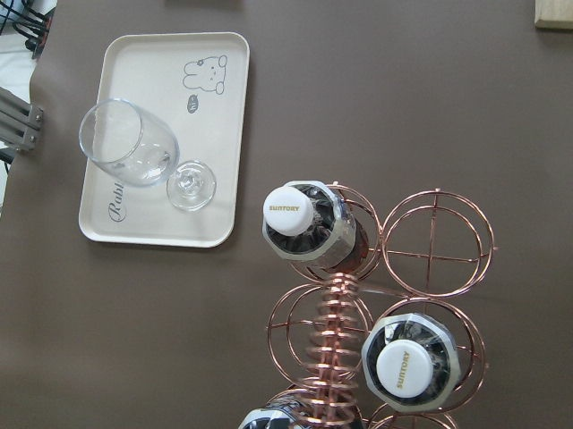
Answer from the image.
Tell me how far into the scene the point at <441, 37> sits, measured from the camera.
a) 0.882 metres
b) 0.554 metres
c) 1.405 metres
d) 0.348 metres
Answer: b
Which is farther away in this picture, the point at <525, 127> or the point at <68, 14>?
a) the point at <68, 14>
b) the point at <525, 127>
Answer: a
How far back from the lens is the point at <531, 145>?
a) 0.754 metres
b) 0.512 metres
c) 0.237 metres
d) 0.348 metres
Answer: b
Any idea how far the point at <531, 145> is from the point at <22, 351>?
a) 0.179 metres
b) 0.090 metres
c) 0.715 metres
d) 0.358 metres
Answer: c
